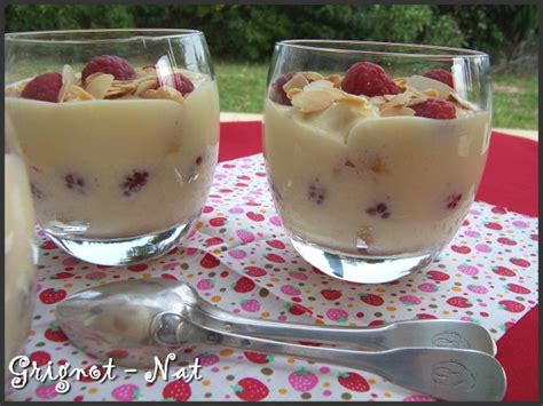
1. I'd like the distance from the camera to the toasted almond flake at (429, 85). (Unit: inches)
12.4 inches
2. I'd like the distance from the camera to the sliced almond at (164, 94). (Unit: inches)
12.4 inches
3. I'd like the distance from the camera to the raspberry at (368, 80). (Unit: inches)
12.2 inches
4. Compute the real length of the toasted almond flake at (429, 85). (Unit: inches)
0.7 inches
